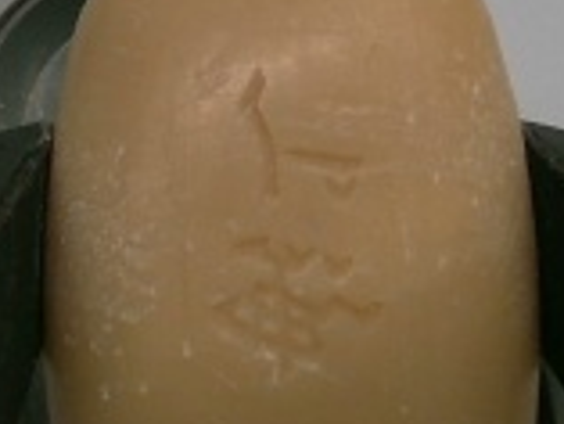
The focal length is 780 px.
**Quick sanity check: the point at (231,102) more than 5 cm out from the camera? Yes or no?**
Yes

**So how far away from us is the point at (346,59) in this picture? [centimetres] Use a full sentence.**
Along the camera's viewing axis, the point at (346,59) is 8.1 cm out.

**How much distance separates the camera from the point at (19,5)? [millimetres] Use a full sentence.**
Along the camera's viewing axis, the point at (19,5) is 135 mm out.

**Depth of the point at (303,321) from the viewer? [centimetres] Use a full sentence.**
The camera sees the point at (303,321) at a depth of 7.5 cm.

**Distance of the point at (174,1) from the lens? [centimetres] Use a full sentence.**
The range from the camera to the point at (174,1) is 8.2 cm.

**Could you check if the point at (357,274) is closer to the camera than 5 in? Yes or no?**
Yes

